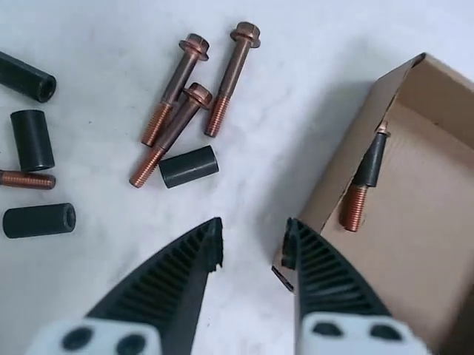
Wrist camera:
the sleeve at pixel x=189, y=166 - width: 0.02 m
the sleeve at pixel x=189, y=166 observed depth: 0.21 m
